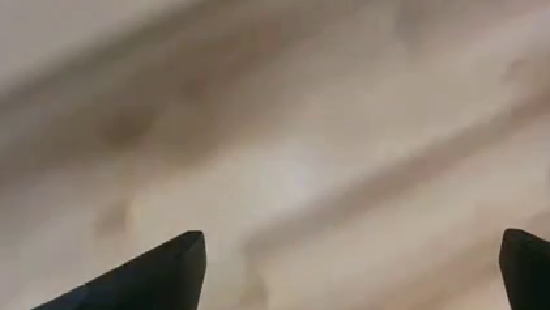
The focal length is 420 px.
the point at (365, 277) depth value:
24.7 centimeters
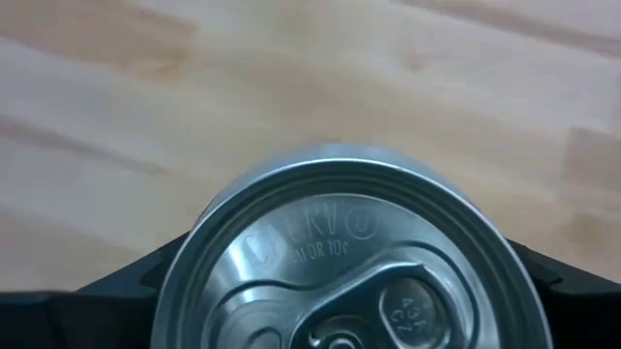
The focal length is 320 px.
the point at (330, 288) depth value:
6.3 centimeters
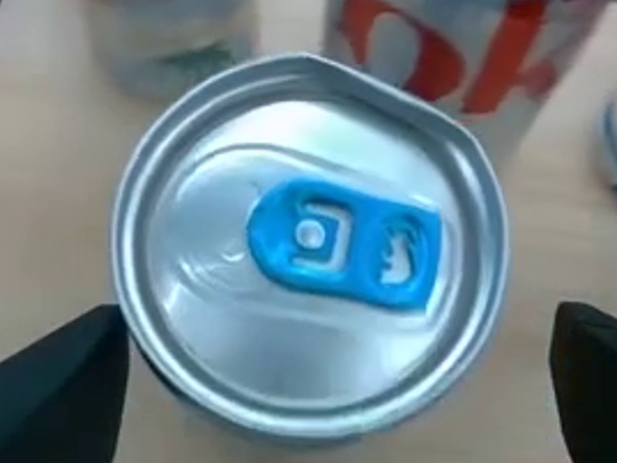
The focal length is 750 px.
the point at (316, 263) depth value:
9.5 centimeters
